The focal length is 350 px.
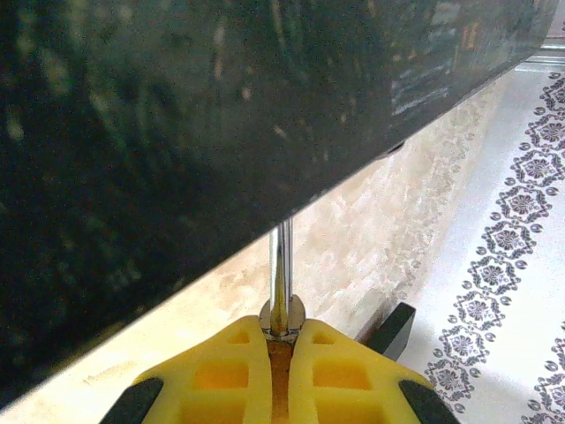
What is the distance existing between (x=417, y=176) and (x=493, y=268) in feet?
1.029

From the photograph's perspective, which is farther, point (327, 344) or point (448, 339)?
point (448, 339)

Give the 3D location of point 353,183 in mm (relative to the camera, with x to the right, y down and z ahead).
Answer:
(52, -22, 237)

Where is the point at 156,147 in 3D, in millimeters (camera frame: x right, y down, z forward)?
(-15, -8, 43)

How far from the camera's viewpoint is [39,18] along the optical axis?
3.3 cm

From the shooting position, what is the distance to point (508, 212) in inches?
21.29

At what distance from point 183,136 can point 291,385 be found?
0.154 ft

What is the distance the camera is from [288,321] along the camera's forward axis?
3.46 inches

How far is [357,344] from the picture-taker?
0.255 ft

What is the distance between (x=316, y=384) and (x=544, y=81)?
2.232ft

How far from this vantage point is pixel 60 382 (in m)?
0.120

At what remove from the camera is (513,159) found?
0.551 meters

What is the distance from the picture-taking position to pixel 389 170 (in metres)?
0.276

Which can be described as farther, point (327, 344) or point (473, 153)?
point (473, 153)

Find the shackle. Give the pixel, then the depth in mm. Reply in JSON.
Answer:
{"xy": [282, 265], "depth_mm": 89}

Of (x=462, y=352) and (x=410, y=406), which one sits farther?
(x=462, y=352)

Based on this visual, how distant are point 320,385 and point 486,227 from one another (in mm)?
582

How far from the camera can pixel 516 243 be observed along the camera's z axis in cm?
52.6
